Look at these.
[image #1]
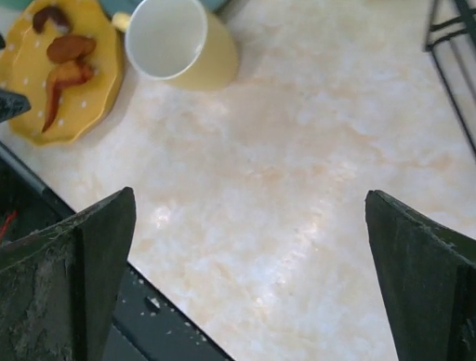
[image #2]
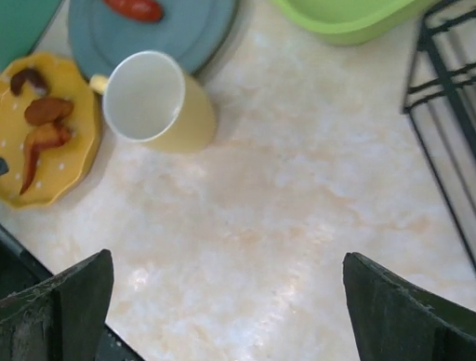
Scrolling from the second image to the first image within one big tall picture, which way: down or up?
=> down
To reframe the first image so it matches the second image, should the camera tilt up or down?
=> up
